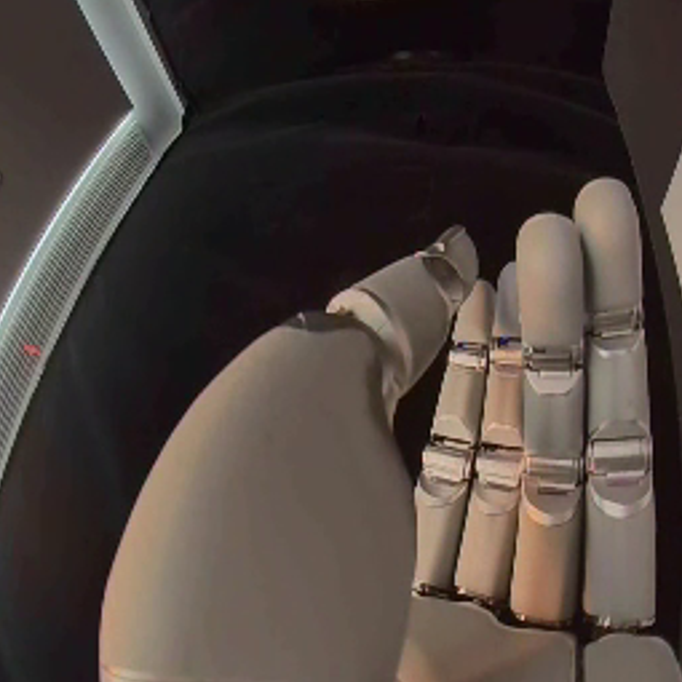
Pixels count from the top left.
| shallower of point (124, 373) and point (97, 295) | Point (124, 373). |
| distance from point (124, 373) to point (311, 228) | 53.5 cm. |
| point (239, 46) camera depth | 119.0 cm. |
